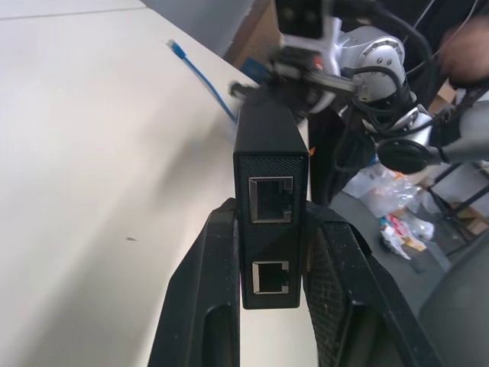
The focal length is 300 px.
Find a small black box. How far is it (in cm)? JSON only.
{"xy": [270, 157], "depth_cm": 7.9}
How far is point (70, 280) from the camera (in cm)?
17.4
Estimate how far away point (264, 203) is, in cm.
8.3
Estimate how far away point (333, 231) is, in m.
0.073
